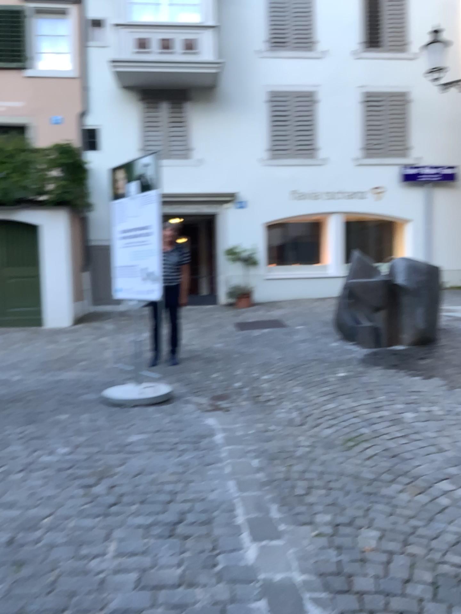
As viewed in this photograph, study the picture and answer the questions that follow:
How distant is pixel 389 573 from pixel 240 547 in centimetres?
65

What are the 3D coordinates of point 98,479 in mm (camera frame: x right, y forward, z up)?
(-786, 3104, -1077)

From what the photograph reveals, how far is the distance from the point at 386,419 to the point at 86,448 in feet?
7.36

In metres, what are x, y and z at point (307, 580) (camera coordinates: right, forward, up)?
(0.32, 2.10, -1.14)

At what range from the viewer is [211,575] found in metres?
2.14

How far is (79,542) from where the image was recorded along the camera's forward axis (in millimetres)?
2420

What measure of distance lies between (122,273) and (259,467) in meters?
2.43

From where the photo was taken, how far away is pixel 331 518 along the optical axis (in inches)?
102

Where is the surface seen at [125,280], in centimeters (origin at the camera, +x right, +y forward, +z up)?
(-100, 493, 19)

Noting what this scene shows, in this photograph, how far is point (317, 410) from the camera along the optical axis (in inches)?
171

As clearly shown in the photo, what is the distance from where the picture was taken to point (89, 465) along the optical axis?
131 inches

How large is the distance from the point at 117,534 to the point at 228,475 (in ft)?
2.84

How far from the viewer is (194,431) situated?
13.0 feet

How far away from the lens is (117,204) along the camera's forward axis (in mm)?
4906

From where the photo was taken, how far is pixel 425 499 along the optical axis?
275 cm

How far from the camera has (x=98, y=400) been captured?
486 centimetres
